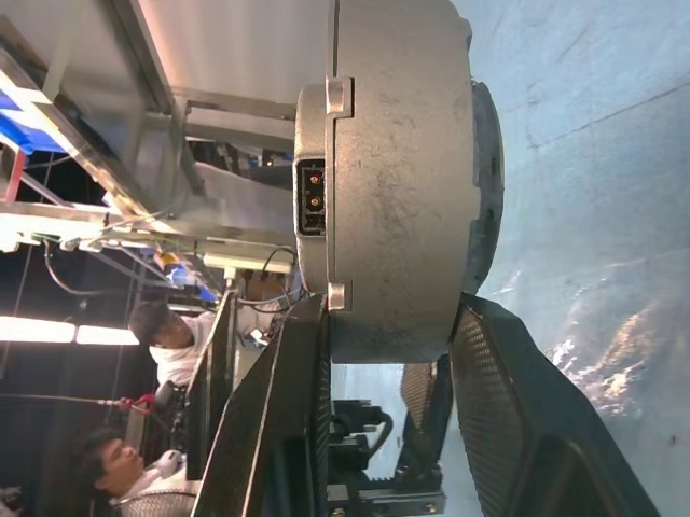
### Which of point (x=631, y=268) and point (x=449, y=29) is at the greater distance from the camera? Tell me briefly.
Point (x=631, y=268) is the farther one.

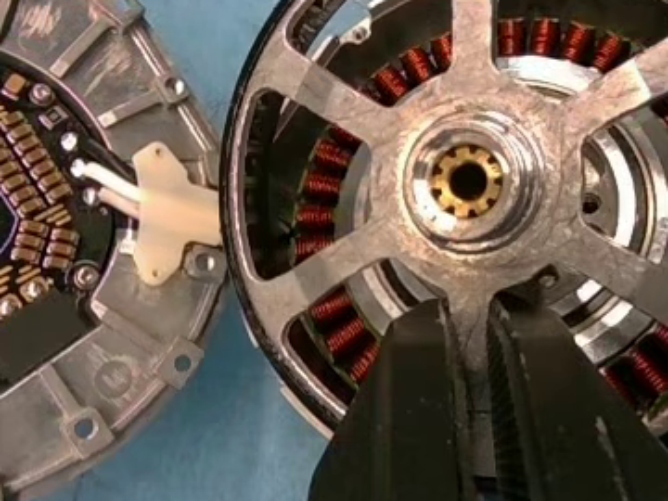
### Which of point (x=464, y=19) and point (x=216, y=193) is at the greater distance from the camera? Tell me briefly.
Point (x=216, y=193) is the farther one.

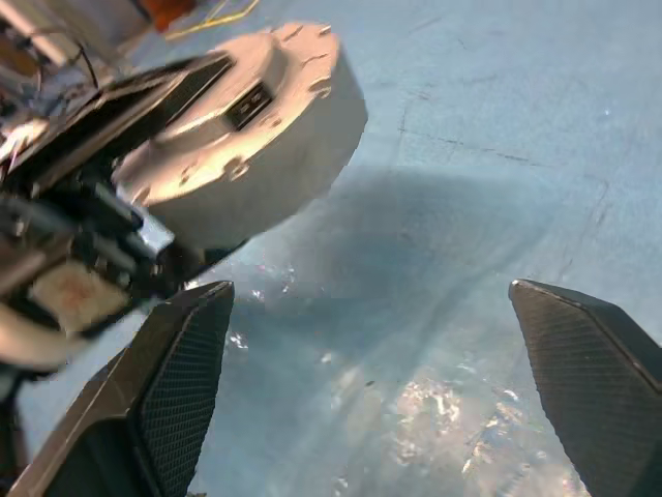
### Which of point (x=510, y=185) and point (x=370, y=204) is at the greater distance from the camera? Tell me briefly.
Point (x=370, y=204) is the farther one.

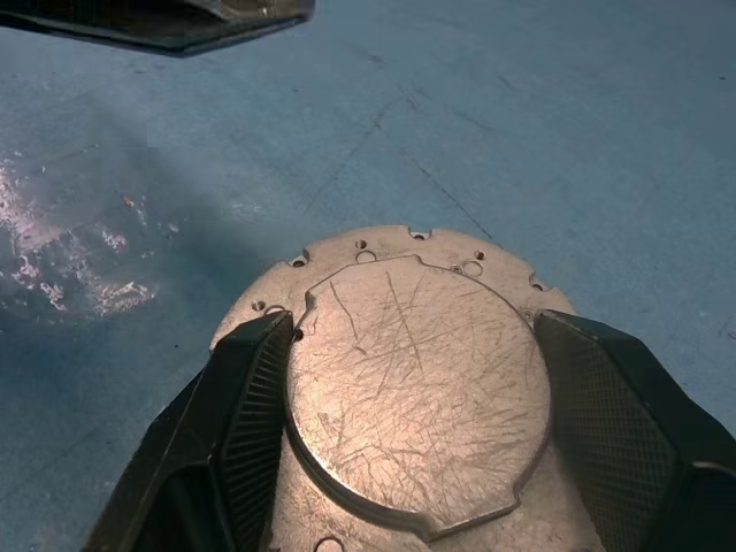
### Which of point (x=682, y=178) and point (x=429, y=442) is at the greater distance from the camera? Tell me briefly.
Point (x=682, y=178) is the farther one.

